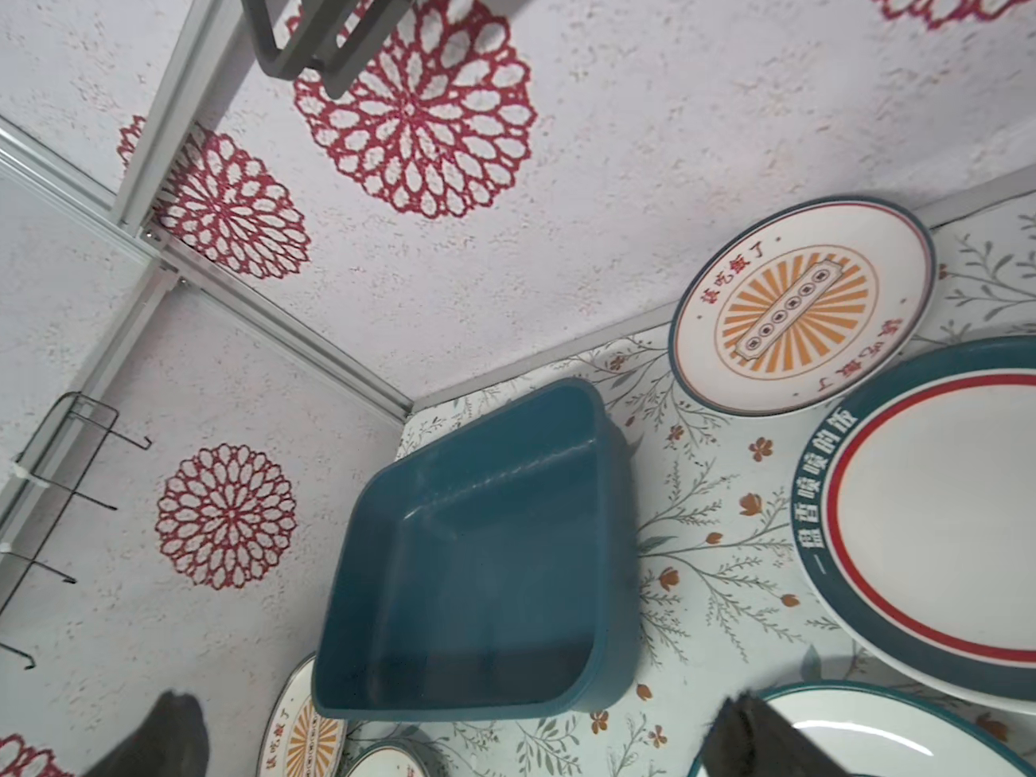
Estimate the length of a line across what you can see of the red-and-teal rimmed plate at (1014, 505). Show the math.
Real span ≈ 17.9 cm
Edges: (1015, 336), (1015, 709)
Span in the image = 709 - 336 = 373 px
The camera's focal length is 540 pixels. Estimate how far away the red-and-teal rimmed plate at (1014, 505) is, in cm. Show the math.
Distance from the camera = focal length × real span / span in the image = 540 × 17.9 / 373 = 25.9 cm
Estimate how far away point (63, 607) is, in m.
0.55
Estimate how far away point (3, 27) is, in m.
0.47
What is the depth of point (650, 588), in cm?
39.4
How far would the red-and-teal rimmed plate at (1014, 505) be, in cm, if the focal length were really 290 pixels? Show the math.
Distance from the camera = focal length × real span / span in the image = 290 × 17.9 / 373 = 13.9 cm
